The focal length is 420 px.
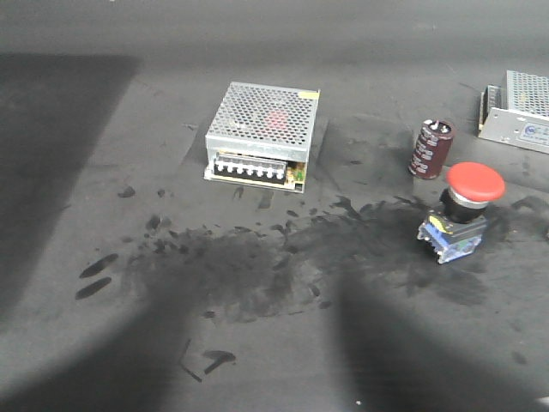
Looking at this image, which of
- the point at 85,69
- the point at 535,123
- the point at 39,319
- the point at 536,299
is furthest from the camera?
the point at 85,69

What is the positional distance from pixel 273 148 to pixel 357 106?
0.176 m

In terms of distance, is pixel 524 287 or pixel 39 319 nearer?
pixel 39 319

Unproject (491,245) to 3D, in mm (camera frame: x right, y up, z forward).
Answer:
(190, -49, 357)

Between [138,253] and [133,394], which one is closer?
[133,394]

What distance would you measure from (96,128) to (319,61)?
316 millimetres

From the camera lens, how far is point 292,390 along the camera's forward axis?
0.265 m

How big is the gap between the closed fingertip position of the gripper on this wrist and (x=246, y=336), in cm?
18.5

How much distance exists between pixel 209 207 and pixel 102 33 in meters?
0.422

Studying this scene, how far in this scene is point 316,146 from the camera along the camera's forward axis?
0.453 m

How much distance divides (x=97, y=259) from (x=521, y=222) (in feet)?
1.189

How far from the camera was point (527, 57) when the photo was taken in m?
0.626

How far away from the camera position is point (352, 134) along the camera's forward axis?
1.546ft

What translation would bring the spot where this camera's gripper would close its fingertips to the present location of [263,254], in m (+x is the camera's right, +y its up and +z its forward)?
(-0.001, -0.025, 0.222)

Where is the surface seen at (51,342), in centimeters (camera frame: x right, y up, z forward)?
(-14.2, -10.4, 28.4)

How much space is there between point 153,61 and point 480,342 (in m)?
0.508

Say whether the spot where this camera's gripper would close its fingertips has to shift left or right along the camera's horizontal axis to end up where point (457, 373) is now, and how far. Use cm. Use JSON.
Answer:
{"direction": "right", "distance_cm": 3.1}

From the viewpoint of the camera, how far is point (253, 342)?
287 mm

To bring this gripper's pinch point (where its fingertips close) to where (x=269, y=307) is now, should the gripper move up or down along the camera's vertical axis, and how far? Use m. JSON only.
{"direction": "down", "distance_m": 0.057}

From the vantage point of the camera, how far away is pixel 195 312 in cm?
29.9

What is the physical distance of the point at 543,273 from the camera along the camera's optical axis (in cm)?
33.7

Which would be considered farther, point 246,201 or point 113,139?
point 113,139

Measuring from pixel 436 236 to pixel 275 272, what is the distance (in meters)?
0.130

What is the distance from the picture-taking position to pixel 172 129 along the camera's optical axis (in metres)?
0.470

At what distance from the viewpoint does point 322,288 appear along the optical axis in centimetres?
30.7

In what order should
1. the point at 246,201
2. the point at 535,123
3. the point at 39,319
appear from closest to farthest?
1. the point at 39,319
2. the point at 246,201
3. the point at 535,123

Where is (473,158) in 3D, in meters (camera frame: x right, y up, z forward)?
(0.218, 0.030, 0.444)
